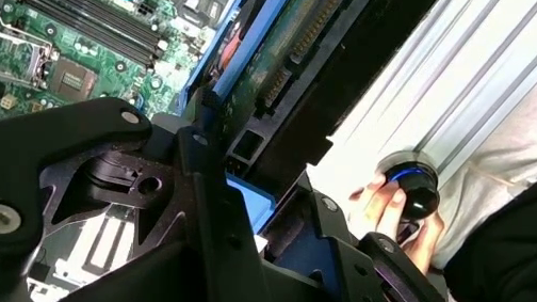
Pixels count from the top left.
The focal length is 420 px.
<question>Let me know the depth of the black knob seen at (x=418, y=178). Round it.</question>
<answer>Approx. 45 cm.</answer>
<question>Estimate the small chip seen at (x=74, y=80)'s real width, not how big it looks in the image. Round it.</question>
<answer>Approx. 4 cm.</answer>
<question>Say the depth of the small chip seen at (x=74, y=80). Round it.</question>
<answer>Approx. 43 cm.</answer>
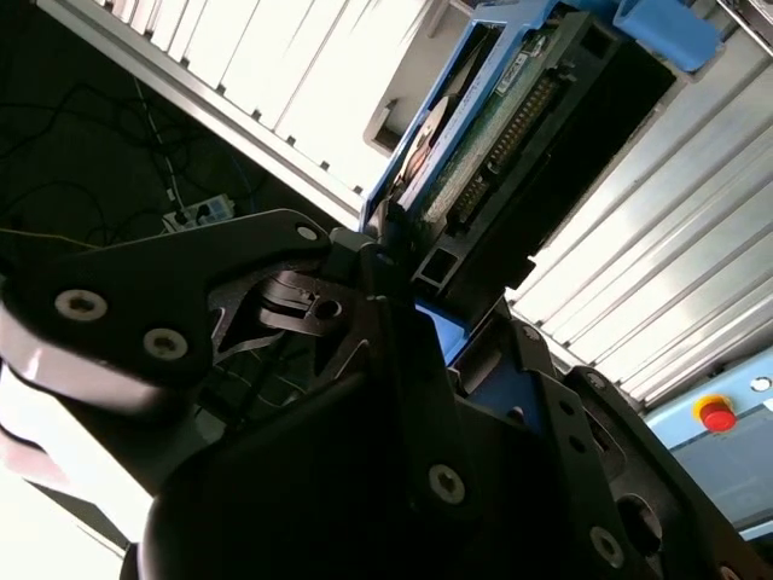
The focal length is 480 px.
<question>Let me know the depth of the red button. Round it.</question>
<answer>Approx. 47 cm.</answer>
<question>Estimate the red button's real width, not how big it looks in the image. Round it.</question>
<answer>Approx. 3 cm.</answer>
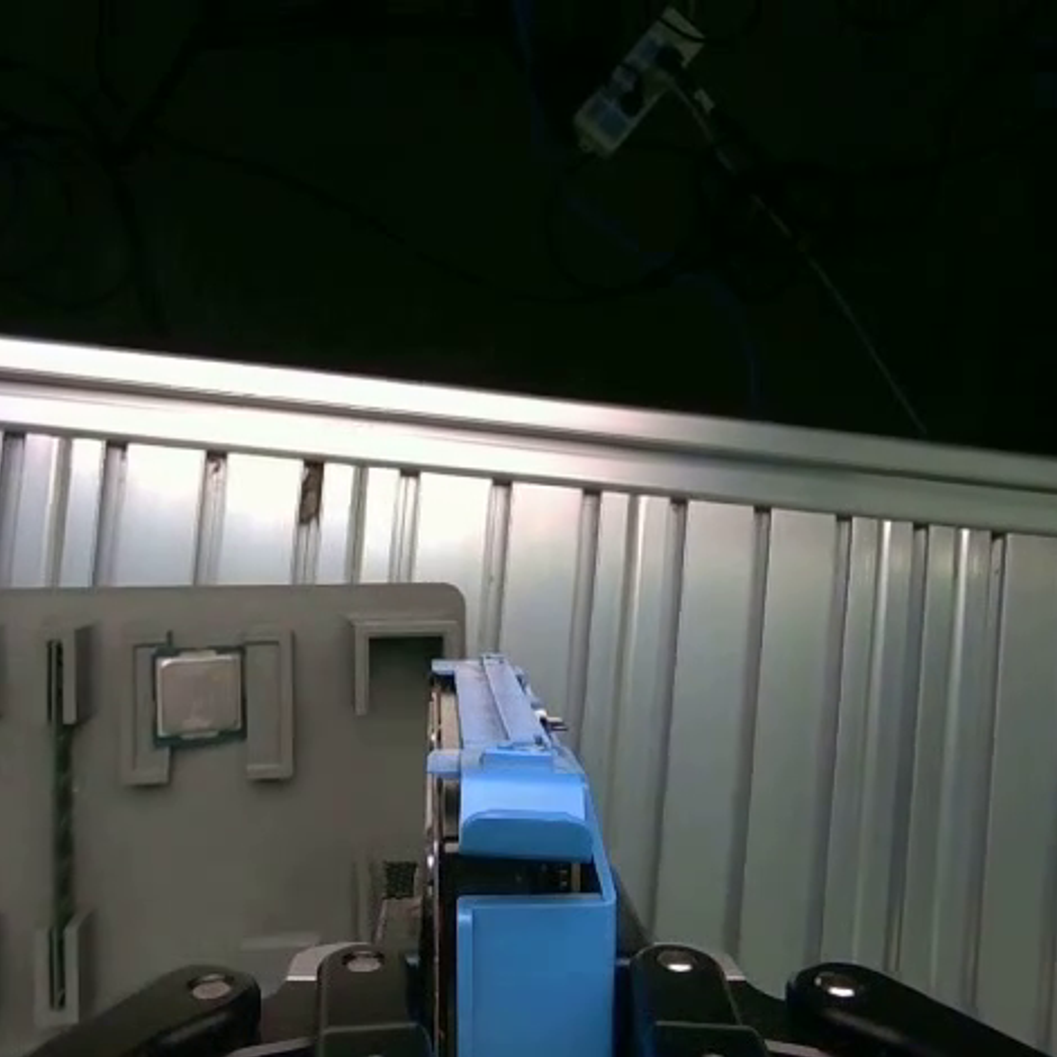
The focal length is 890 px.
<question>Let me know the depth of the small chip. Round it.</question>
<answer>Approx. 34 cm.</answer>
